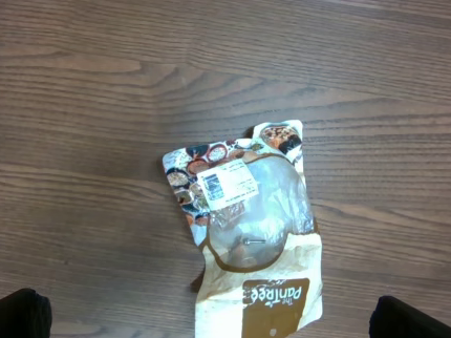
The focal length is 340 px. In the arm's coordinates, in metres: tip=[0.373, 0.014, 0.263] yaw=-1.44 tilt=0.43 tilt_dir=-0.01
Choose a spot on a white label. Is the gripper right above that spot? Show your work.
White label: pixel (229, 184)
Where the gripper would land: (191, 216)
Offset right in the image ≈ 0.034 m
Offset up in the image ≈ 0.031 m
Image right, in the arm's axes = (cos(yaw), sin(yaw)) = (cos(-1.44), sin(-1.44)) = (0.130, -0.991)
Image up, in the arm's axes = (-sin(yaw), cos(yaw)) = (0.991, 0.130)
Move = offset right * image right + offset up * image up = 0.034 * (0.130, -0.991) + 0.031 * (0.991, 0.130) = (0.035, -0.030) m
Target = tip + move = (0.373, 0.014) + (0.035, -0.030) = (0.408, -0.016) m
Distance to move = sqrt(0.035^2 + (-0.030)^2) = 0.046 m
Lined up (within 0.02 m)? 0.046 >= 0.02, so no
